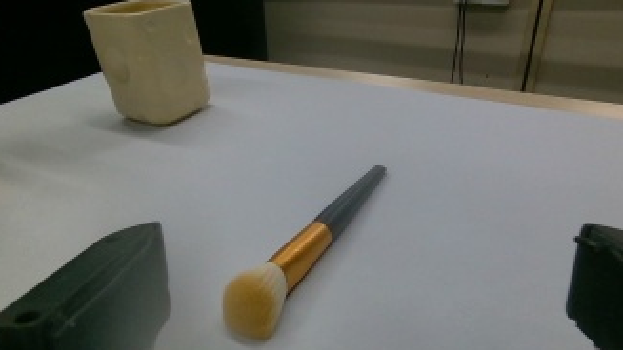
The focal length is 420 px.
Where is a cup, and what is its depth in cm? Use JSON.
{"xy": [143, 31], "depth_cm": 37.1}
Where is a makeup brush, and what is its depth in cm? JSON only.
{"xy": [254, 293], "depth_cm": 19.3}
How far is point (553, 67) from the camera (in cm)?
132.8
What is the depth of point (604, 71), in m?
1.26
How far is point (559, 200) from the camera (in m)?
0.28
